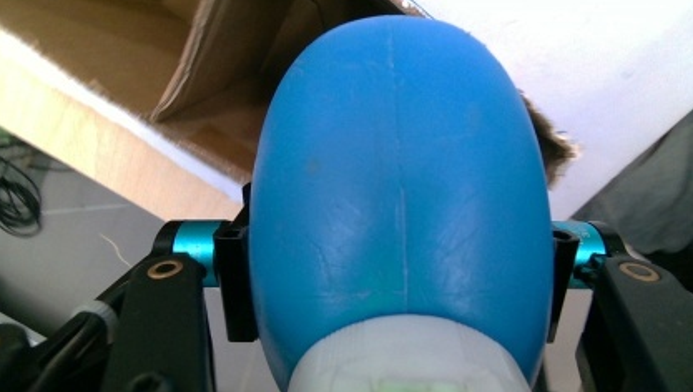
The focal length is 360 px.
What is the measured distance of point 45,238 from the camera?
140.6 centimetres

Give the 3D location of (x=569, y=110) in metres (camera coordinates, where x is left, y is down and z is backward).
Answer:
(-0.176, -0.068, -0.282)

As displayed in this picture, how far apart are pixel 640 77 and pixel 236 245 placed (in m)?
0.323

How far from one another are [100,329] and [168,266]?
0.055 feet

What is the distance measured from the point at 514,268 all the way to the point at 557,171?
0.305 feet

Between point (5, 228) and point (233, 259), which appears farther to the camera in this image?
point (5, 228)

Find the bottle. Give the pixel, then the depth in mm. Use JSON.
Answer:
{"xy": [398, 201], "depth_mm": 67}

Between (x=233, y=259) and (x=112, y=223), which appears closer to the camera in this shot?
(x=233, y=259)

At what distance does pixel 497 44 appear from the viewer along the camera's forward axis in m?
0.267

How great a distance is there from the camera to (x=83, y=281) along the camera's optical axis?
58.41 inches

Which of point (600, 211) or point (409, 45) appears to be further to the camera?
point (600, 211)

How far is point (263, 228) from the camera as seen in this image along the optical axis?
0.241 ft

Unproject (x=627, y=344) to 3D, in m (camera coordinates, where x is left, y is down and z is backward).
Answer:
(-0.047, 0.025, -0.060)

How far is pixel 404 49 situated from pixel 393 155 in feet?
0.082

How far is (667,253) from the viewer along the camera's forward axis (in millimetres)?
406

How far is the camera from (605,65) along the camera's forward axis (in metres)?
0.267

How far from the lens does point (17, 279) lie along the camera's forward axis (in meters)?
1.436

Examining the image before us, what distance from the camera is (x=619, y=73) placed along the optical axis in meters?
0.268
